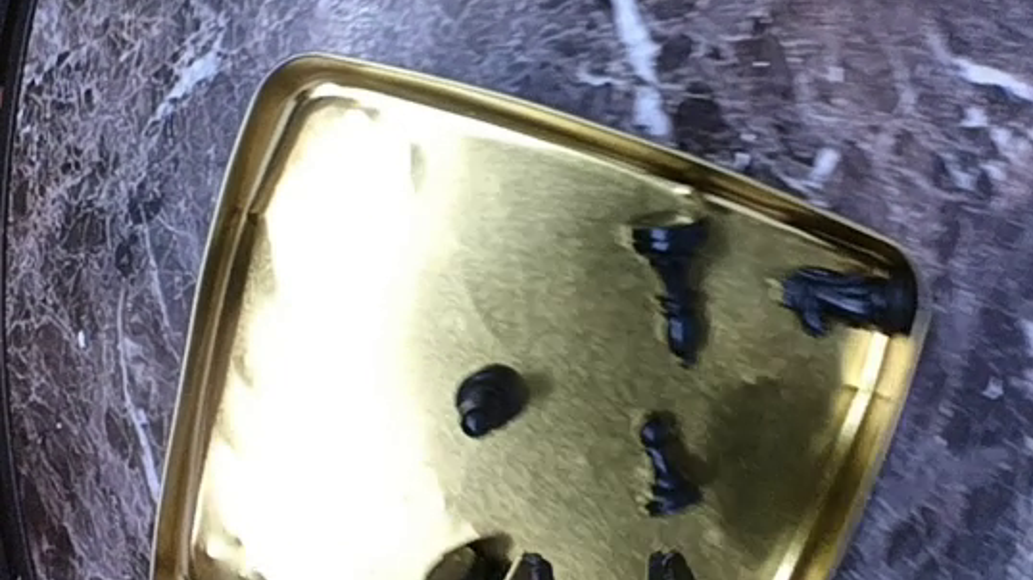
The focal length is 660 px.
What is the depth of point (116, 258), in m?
0.161
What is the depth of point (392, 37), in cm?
16.1
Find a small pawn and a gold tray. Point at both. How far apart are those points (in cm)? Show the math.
Small pawn: at (676, 494), depth ~ 15.1 cm
Gold tray: at (419, 231), depth ~ 15.8 cm
Offset in the image plane ~ 8.9 cm
Depth offset = 15.8 - 15.1 = 0.7 cm
Straight-line distance = sqrt(offset in the image plane**2 + depth offset**2) = sqrt(8.9**2 + 0.7**2) = 8.9 cm
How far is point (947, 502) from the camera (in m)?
0.160
